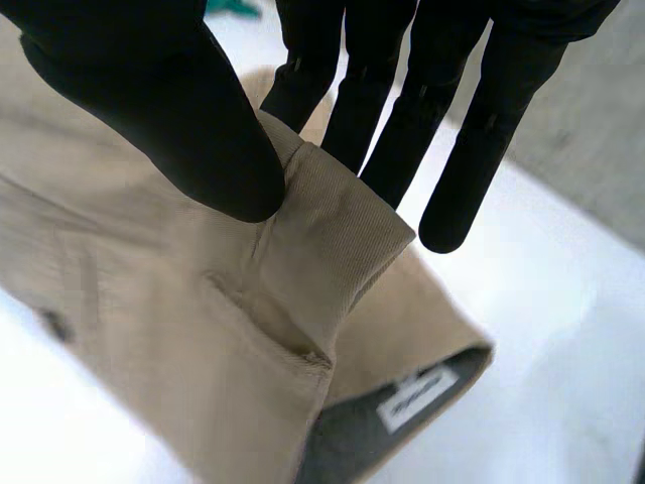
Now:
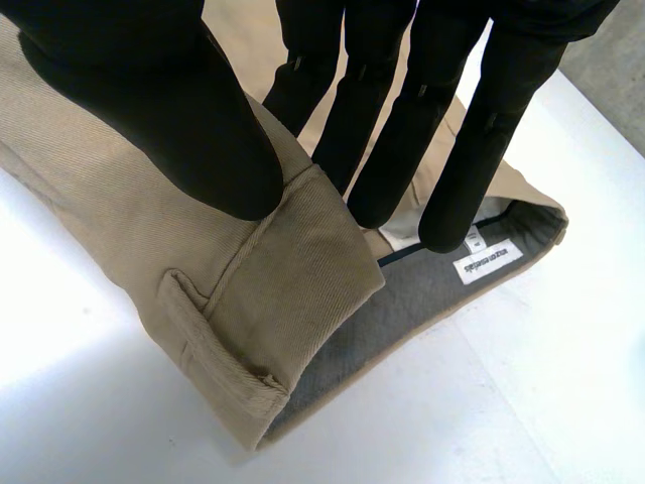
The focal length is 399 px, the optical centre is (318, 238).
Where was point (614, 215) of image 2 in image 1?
[500, 245]
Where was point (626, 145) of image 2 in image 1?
[509, 171]
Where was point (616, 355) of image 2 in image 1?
[508, 393]
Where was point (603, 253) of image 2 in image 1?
[490, 289]
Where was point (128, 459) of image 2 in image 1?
out of view
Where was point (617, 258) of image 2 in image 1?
[504, 290]
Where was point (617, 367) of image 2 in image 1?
[510, 406]
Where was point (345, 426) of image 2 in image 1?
out of view
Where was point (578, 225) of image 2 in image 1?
[463, 267]
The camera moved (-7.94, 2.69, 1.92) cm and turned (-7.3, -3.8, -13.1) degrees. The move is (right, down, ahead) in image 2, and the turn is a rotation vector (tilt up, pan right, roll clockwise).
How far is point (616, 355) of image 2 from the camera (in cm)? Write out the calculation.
Match in image 1: (508, 393)
Lens distortion: small
Corrected for the turn = (508, 393) rotated by (7.3, 3.8, 13.1) degrees = (497, 382)
Disparity in x = 497 - 616 = -119 px
Pixels from centre = 497 - 318 = 179 px
Depth = (focal length × move right - pixels from centre × move ahead) / disparity = (399 × (-7.94) - 179 × 1.92) / (-119) = (-3168.06 - 343.68) / (-119) = -3511.74 / (-119) = 29.5 cm
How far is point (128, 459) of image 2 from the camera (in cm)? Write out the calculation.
Match in image 1: out of view, so can't triangulate
Estimated depth ≈ 14.5 cm
